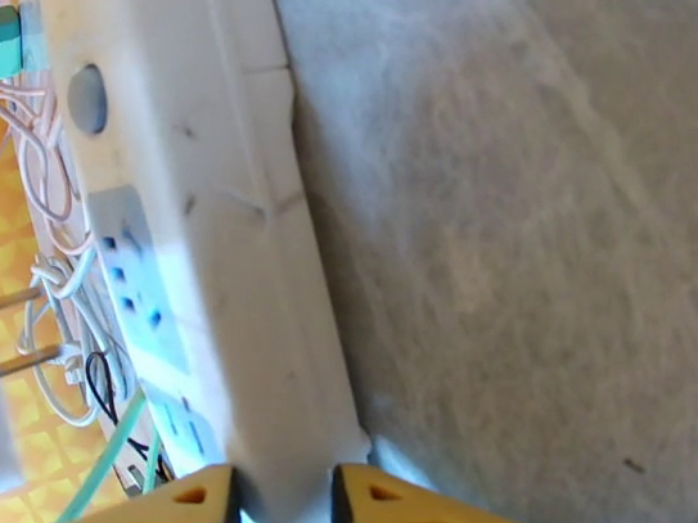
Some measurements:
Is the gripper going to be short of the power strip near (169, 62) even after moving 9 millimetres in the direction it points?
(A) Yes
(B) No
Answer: (A)
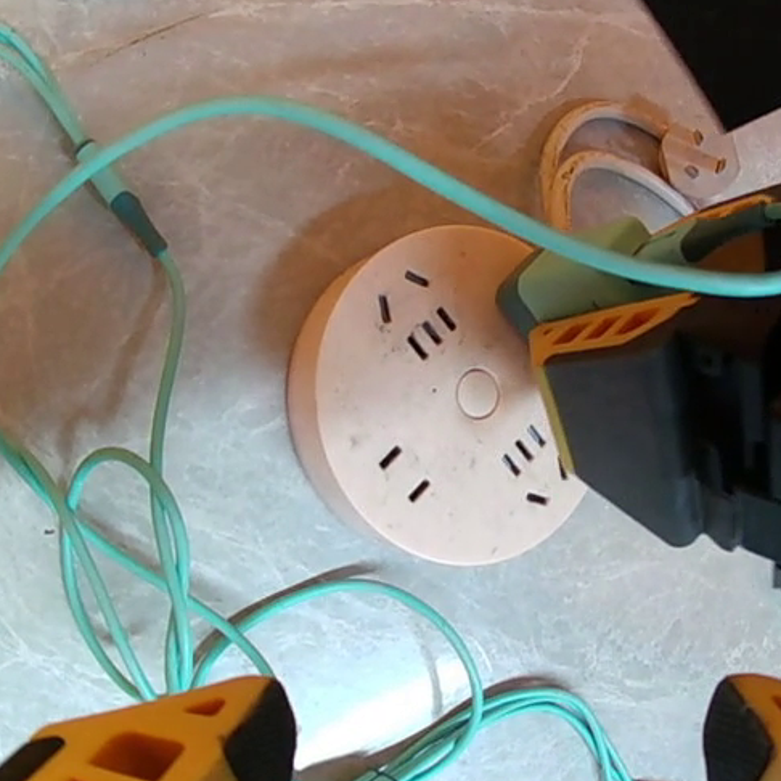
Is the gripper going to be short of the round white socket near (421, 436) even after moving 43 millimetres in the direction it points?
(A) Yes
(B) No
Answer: (A)
